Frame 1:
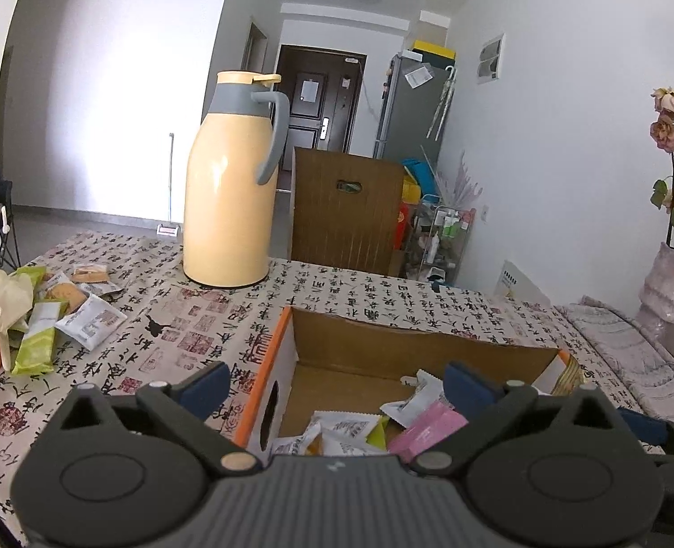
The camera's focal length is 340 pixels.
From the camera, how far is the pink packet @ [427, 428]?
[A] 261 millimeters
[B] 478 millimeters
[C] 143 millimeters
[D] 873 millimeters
[A] 261 millimeters

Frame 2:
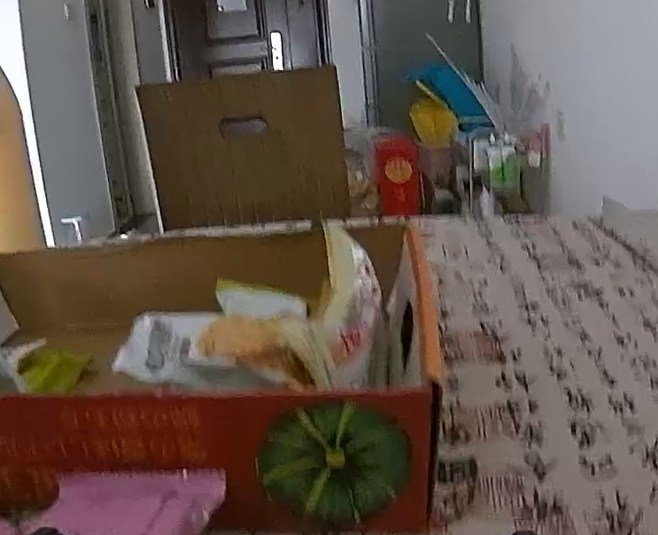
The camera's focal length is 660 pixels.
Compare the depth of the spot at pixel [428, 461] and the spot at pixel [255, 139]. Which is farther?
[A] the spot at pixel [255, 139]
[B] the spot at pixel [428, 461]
[A] the spot at pixel [255, 139]

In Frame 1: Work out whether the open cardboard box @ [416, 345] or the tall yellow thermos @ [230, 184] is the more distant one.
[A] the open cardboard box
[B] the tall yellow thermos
[B] the tall yellow thermos

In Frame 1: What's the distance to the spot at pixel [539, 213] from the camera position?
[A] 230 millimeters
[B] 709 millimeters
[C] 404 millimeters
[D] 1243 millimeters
[D] 1243 millimeters

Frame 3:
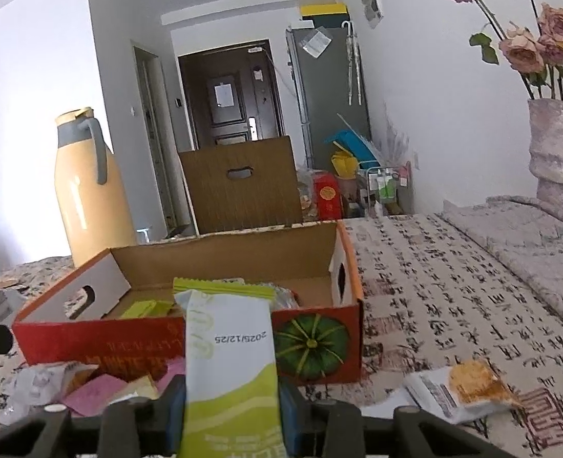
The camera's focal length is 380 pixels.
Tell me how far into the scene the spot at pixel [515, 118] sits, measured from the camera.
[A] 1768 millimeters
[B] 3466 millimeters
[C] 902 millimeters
[C] 902 millimeters

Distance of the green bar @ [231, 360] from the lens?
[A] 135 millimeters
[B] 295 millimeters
[A] 135 millimeters

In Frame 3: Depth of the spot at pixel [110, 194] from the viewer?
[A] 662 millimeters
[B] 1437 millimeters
[A] 662 millimeters

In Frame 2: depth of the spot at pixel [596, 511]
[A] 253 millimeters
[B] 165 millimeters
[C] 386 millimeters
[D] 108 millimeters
[A] 253 millimeters

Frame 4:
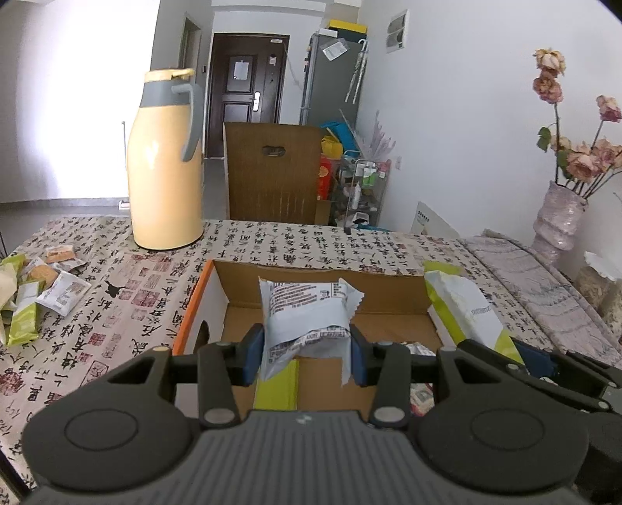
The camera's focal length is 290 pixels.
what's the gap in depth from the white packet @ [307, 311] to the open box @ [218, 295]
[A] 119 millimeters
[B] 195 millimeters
[B] 195 millimeters

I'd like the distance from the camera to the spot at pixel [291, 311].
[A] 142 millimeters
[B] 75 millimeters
[A] 142 millimeters

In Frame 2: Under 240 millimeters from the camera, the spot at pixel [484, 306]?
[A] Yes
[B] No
[B] No

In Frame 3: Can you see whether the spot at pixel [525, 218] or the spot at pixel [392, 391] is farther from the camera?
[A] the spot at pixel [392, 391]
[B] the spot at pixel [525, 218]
[B] the spot at pixel [525, 218]

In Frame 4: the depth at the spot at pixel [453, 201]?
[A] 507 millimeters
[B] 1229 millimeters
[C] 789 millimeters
[B] 1229 millimeters

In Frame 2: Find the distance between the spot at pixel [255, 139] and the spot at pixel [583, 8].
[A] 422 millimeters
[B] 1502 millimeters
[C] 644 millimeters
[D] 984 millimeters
[D] 984 millimeters

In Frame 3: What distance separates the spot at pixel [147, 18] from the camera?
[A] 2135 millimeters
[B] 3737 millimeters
[B] 3737 millimeters

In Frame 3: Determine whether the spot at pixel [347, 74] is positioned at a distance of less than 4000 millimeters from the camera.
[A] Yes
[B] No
[A] Yes

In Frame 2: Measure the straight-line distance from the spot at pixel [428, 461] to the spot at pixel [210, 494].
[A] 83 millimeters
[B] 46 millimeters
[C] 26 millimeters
[A] 83 millimeters

